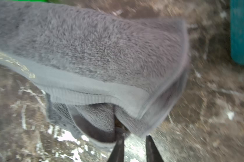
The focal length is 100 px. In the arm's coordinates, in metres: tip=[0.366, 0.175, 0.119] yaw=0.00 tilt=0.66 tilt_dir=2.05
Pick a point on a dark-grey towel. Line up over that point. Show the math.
Dark-grey towel: at (101, 47)
Going straight down, the gripper lands at: (151, 117)
Error right in the picture ~ -0.041 m
Error up in the picture ~ 0.094 m
Picture right, in the arm's axes = (cos(yaw), sin(yaw)) = (cos(0.00), sin(0.00)) = (1.000, 0.000)
Picture up, in the arm's axes = (-sin(yaw), cos(yaw)) = (0.000, 1.000)
Move = error right * picture right + error up * picture up = -0.041 * (1.000, 0.000) + 0.094 * (0.000, 1.000) = (-0.041, 0.094) m
Target = tip + move = (0.366, 0.175) + (-0.041, 0.094) = (0.325, 0.269) m
Length of the move = sqrt((-0.041)**2 + 0.094**2) = 0.103 m
Already lined up (within 0.02 m)? 0.103 >= 0.02, so no
